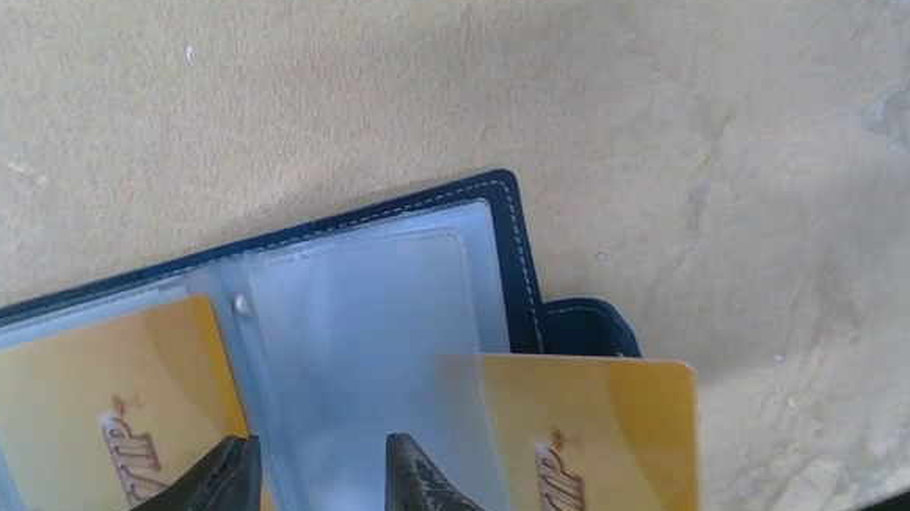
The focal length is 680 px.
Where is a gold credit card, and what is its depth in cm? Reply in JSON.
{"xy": [109, 395], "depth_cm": 16.1}
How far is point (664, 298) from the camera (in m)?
0.206
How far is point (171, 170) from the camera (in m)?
0.161
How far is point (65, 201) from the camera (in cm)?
15.7
